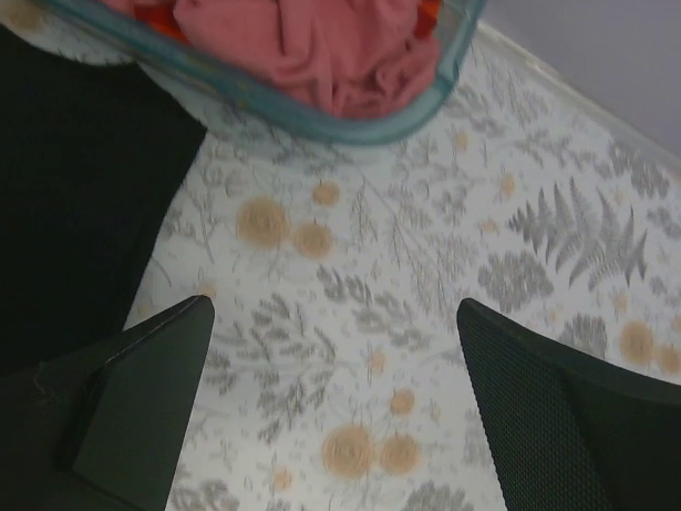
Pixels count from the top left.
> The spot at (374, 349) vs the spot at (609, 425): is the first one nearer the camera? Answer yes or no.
no
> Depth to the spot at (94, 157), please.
Looking through the camera, the spot at (94, 157) is about 28.5cm away.
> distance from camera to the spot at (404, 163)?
From the lens, the spot at (404, 163) is about 36.3cm away.
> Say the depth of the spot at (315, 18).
Along the camera's viewing axis, the spot at (315, 18) is 26.6cm out.
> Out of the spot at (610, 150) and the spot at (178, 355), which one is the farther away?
From the camera's viewpoint, the farther of the spot at (610, 150) and the spot at (178, 355) is the spot at (610, 150).
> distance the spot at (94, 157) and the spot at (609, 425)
The distance separating the spot at (94, 157) and the spot at (609, 425) is roughly 31.4cm.
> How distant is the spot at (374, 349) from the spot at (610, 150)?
The distance of the spot at (610, 150) from the spot at (374, 349) is about 30.8cm.
